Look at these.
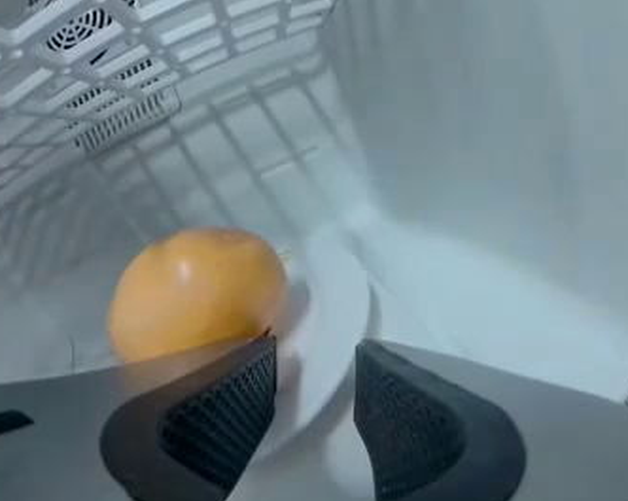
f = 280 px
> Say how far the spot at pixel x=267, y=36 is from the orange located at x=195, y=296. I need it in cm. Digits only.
16.7
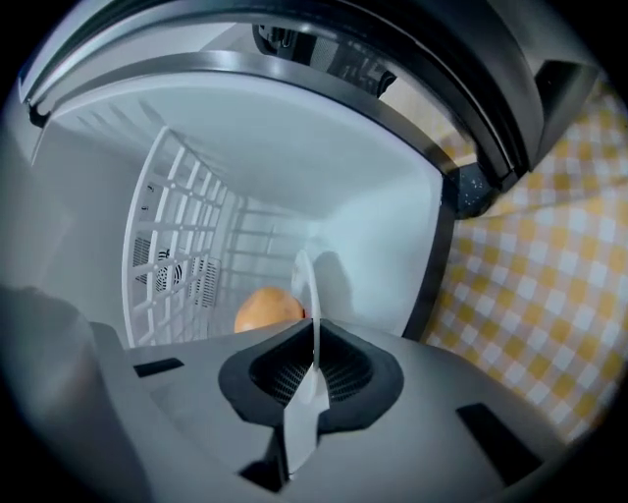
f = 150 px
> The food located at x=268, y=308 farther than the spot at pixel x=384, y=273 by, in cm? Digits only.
2.2
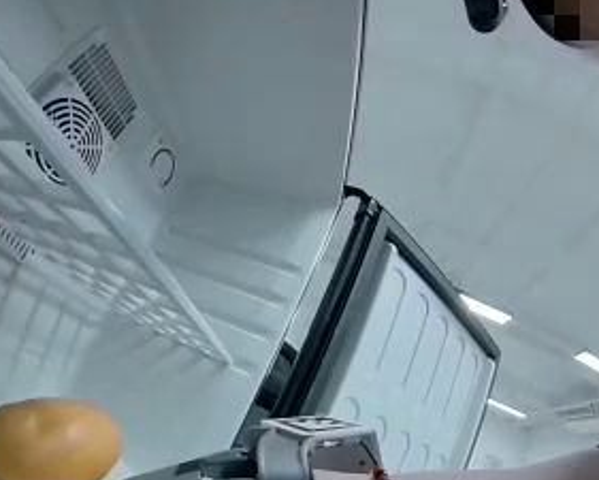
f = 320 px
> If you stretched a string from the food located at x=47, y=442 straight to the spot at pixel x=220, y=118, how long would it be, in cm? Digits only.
34.2
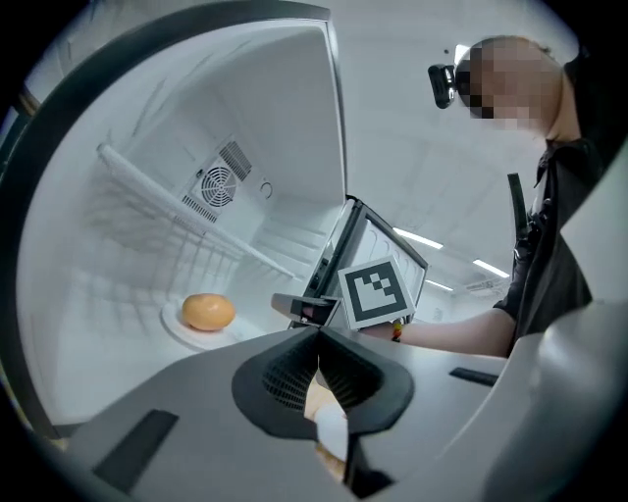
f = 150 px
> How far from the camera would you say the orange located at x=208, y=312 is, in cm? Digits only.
20.0
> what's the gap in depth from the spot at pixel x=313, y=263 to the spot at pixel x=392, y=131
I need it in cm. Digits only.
155.7
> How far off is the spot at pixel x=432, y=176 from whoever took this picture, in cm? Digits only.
223.2
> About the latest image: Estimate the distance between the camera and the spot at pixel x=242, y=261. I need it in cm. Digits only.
39.1
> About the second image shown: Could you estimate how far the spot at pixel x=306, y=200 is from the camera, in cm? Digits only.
18.1
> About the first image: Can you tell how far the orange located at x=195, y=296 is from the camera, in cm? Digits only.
11.0
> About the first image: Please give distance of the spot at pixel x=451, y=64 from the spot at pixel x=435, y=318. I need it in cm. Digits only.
10.9
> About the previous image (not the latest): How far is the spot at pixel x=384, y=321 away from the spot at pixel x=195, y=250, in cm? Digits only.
25.1
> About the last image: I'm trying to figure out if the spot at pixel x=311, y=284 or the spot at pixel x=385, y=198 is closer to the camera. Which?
spot at pixel x=311, y=284
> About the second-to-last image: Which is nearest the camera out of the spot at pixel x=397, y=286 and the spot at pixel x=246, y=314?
spot at pixel x=246, y=314
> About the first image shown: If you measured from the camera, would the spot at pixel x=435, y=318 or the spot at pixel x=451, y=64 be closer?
spot at pixel x=451, y=64
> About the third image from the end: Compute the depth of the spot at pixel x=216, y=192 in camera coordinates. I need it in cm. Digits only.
17.0
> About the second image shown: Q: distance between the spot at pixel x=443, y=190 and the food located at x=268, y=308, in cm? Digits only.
14.4
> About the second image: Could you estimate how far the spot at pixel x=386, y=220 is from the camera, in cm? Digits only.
9.4
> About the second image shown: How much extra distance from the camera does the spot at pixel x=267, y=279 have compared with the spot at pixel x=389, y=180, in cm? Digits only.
16.5
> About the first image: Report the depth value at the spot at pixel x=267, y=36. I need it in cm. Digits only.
15.6
